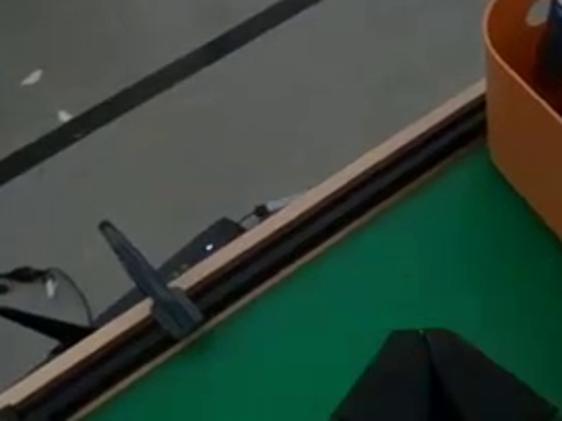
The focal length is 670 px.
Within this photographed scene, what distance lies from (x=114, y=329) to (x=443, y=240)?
0.746ft

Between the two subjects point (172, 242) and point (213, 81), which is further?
point (213, 81)

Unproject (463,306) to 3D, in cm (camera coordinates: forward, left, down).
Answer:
(43.3, -12.2, 6.4)

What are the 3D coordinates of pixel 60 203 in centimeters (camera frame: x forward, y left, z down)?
(158.6, 49.5, -1.4)

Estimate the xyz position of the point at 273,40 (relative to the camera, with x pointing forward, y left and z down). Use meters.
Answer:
(1.797, 0.013, -0.446)

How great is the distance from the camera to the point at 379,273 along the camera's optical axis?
0.454m

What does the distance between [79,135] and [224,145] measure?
0.359m

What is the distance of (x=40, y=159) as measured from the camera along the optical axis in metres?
1.662

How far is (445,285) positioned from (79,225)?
123.3cm

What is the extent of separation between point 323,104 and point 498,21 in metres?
1.248

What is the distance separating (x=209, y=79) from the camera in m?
1.741

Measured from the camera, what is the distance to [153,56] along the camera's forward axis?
1808 mm

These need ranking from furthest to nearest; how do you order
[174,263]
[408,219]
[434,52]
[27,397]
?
1. [434,52]
2. [174,263]
3. [408,219]
4. [27,397]

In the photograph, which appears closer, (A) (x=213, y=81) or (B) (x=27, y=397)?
(B) (x=27, y=397)

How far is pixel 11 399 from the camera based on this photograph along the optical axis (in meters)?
0.416

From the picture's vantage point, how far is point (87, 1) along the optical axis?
76.78 inches

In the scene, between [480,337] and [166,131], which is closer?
[480,337]

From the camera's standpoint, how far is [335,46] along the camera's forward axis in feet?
5.770

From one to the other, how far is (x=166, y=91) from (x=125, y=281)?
53.1 cm

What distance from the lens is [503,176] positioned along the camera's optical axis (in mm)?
482

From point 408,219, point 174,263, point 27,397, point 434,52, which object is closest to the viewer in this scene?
point 27,397

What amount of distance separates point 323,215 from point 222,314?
0.317ft

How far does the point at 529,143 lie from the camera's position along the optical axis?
0.403m
